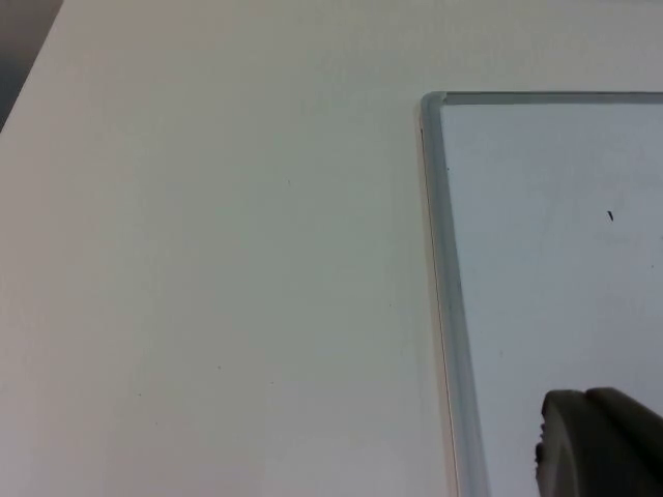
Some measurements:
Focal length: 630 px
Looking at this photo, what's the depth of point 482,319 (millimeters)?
That's 443 mm.
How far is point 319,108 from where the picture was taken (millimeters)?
It's about 588 mm away.
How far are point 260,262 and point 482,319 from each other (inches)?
My estimate is 6.5 in.
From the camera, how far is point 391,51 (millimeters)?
Point 391,51 sits about 643 mm away.
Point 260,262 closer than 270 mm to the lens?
no
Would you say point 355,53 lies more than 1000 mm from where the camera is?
no
